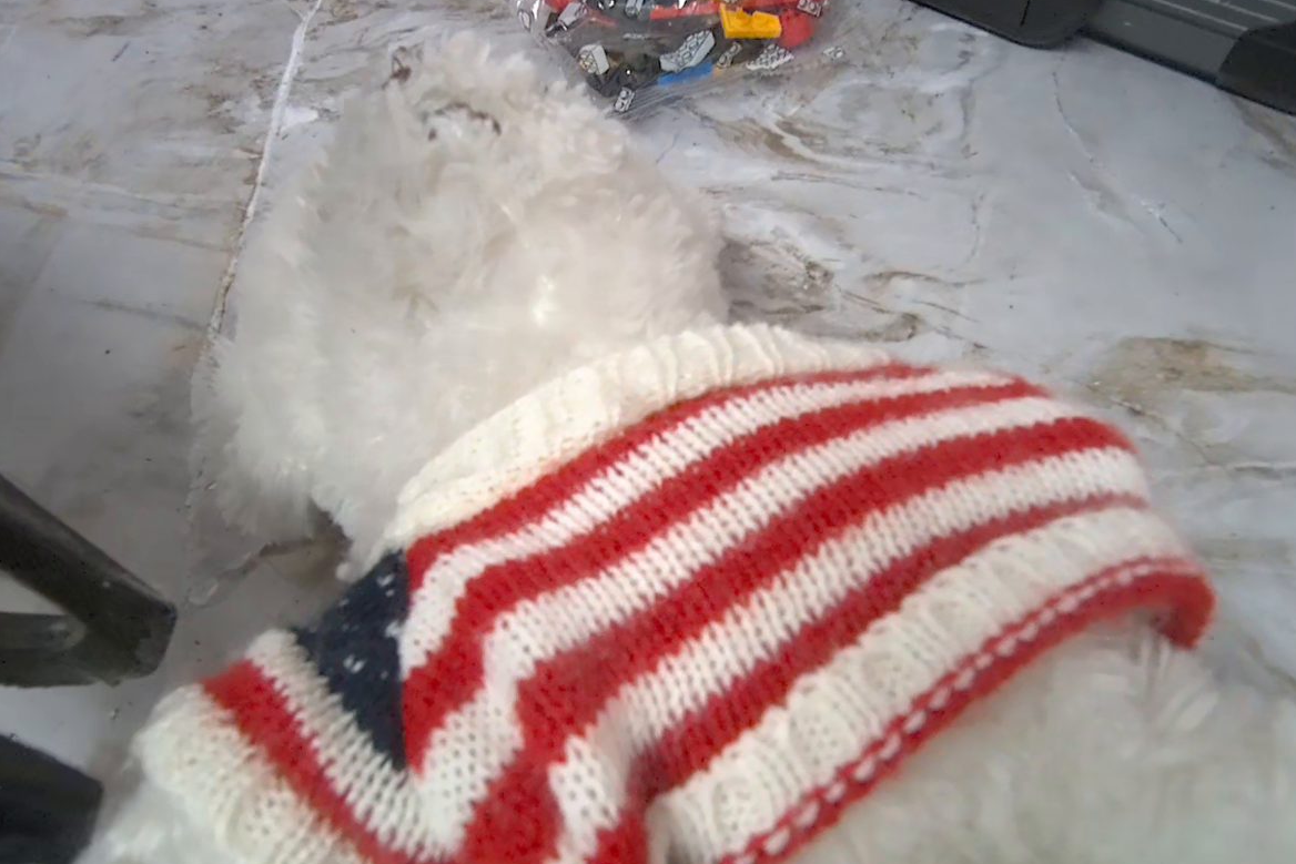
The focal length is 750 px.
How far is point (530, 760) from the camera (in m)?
0.09
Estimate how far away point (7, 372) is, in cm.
27.0
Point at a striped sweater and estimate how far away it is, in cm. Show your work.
Pixel: (732, 560)
Edge pixels: (509, 407), (792, 854)
Span in pixels = sqrt((792 - 509)^2 + (854 - 407)^2) = 529 px
Real span ≈ 7.4 cm
Depth = focal length * real span / span in pixels = 750 * 7.4 / 529 = 10.5 cm
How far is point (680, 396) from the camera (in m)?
0.12
